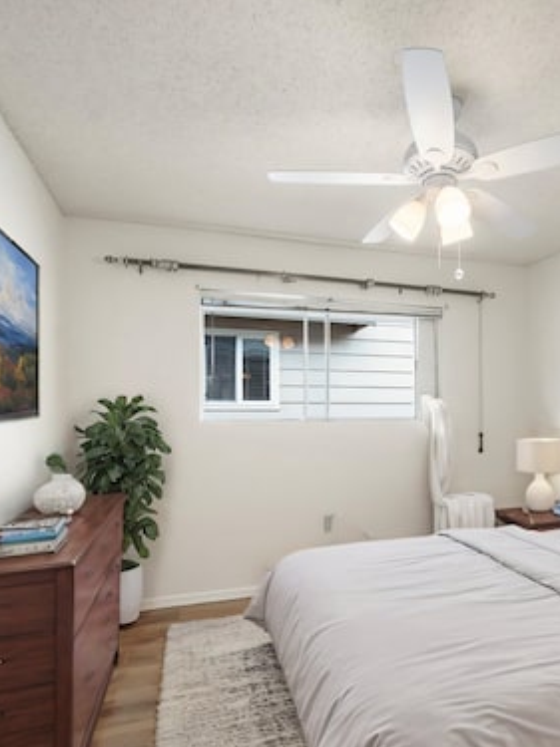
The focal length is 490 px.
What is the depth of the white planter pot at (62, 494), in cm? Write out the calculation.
Opposite edges: (32, 494), (86, 494)
Actual span ≈ 24.2 cm
Span in pixels = 86 - 32 = 54 px
Distance = focal length * actual span / span in pixels = 490 * 24.2 / 54 = 219.6 cm
